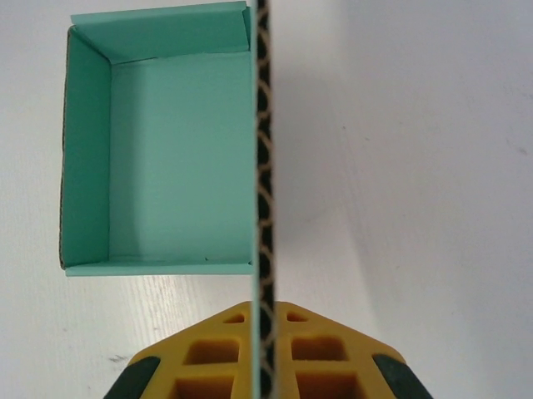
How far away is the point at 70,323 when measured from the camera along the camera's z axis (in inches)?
9.96

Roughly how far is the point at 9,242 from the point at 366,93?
1.041ft

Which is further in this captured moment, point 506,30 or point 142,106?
point 506,30

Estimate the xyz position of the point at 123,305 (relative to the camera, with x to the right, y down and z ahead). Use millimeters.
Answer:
(-111, 82, 247)

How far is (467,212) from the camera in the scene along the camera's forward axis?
213 mm

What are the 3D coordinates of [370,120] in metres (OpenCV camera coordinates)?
(0.074, -0.057, 0.234)

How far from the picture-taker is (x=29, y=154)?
286mm

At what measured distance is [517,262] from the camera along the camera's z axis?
20.3 cm

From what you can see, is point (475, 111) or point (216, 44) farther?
point (475, 111)

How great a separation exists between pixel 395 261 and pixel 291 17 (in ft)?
0.667

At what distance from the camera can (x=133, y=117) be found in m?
0.185

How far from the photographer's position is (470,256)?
0.684ft

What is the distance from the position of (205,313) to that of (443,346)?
16.0 centimetres

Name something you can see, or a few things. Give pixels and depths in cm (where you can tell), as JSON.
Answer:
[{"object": "thin card panel", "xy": [264, 124]}, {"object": "shallow open tray", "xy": [167, 159], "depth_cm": 18.3}]

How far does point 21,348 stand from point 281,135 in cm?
26.6

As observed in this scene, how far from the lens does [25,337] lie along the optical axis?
258mm

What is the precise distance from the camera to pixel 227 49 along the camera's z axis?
184 mm

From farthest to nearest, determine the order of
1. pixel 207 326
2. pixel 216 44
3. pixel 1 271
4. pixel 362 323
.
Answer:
pixel 1 271
pixel 362 323
pixel 216 44
pixel 207 326
